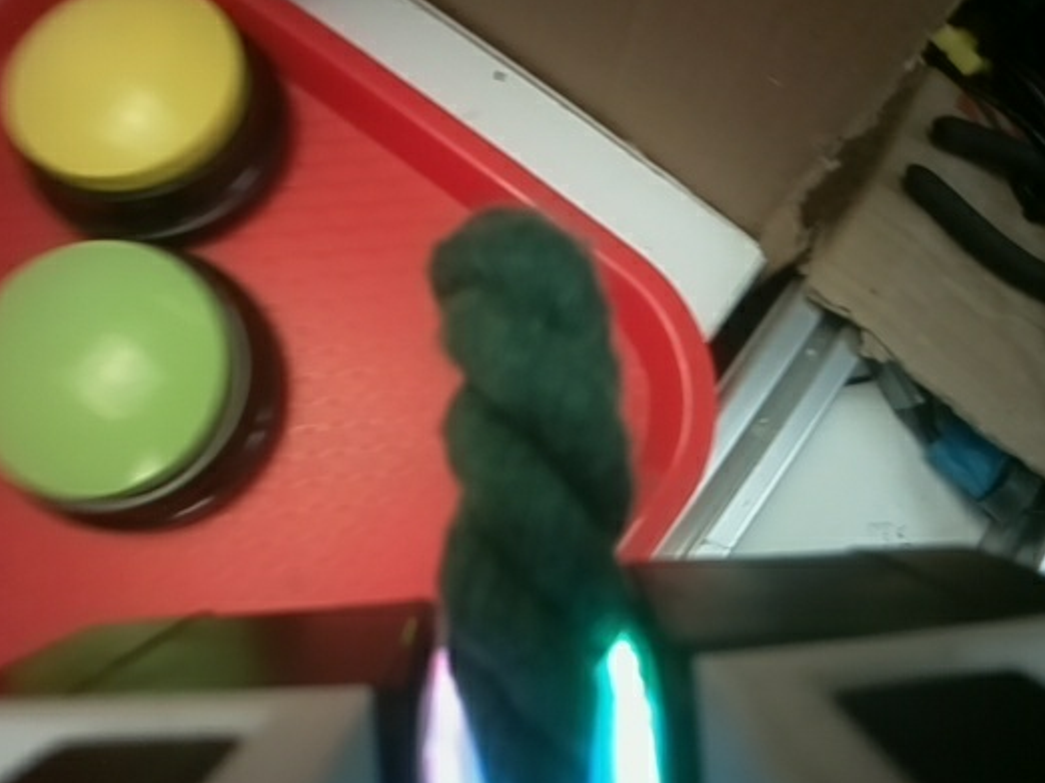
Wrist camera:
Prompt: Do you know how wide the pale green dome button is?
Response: about 7.3 centimeters

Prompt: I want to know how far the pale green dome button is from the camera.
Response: about 16.6 centimeters

